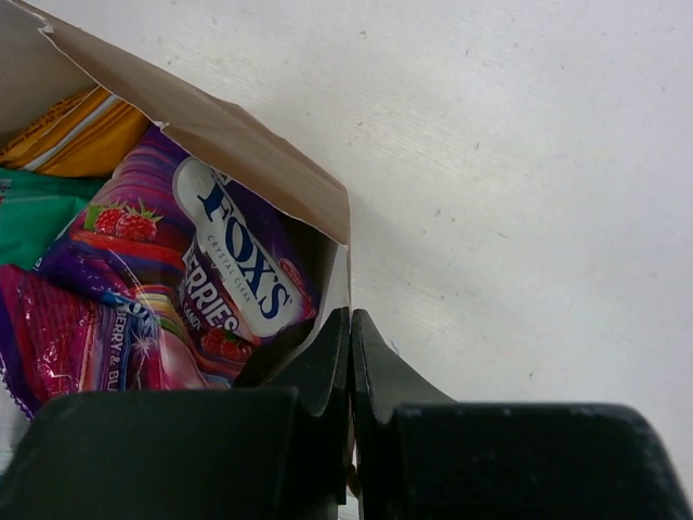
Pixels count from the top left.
Question: Please report the distance between the lens and pixel (5, 326).
Answer: Approx. 0.149 m

Question: Tell me how far into the scene pixel (654, 281) sits, measured from the camera.
Answer: Approx. 0.402 m

Question: Tell me if pixel (138, 245) is farther away than pixel (476, 367). Return a boolean.
Answer: False

Question: Can you tell how far pixel (611, 265) is from the camera?
Answer: Approx. 0.397 m

Question: Is pixel (41, 164) nearer than 0.3 m to the camera or not? Return a boolean.
Answer: True

